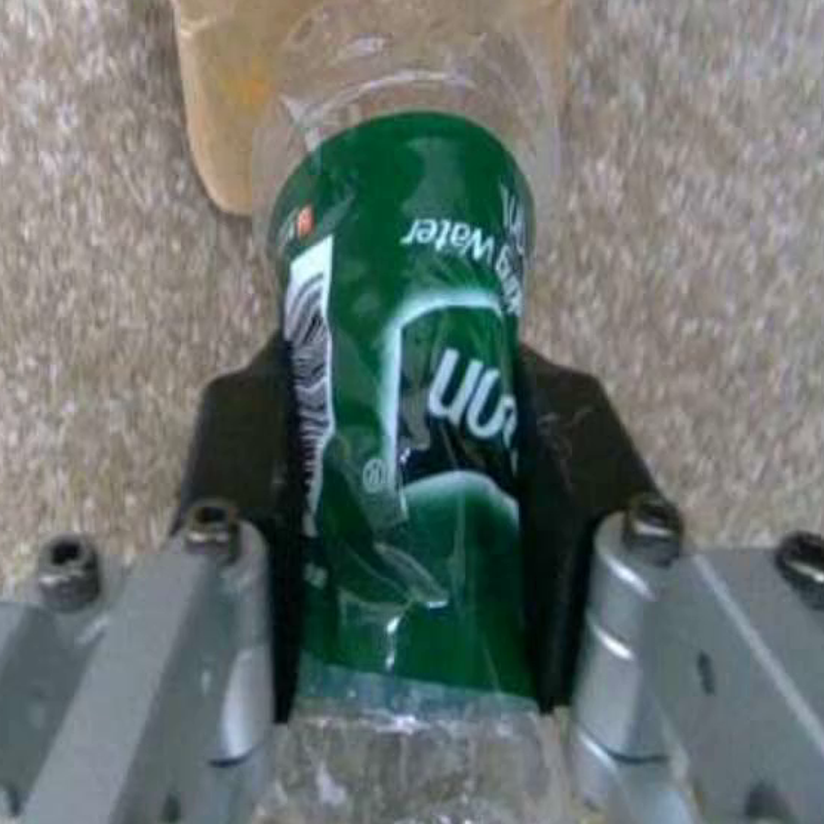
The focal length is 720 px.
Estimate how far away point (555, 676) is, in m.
0.09
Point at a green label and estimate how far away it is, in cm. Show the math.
Pixel: (399, 230)
Endpoints: (296, 403), (515, 403)
Size in pixels = 515 - 296 = 219 px
Real size ≈ 3.3 cm
Distance from the camera = focal length · real size / size in pixels = 720 · 3.3 / 219 = 10.8 cm
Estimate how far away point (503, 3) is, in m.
0.13
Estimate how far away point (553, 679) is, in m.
0.10
